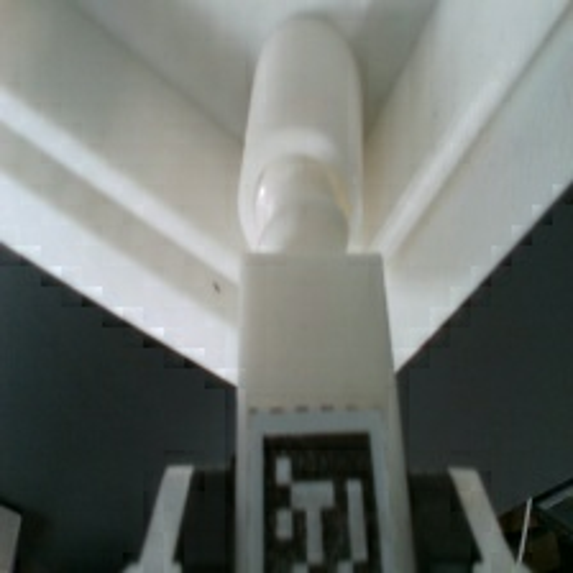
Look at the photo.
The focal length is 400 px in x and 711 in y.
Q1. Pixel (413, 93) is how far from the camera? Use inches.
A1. 4.4 in.

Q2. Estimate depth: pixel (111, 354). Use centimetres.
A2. 20.7 cm.

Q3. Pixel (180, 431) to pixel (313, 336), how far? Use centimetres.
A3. 18.2 cm.

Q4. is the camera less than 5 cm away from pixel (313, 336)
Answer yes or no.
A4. No.

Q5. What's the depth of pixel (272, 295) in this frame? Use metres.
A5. 0.078 m.

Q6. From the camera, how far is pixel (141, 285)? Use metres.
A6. 0.128 m.

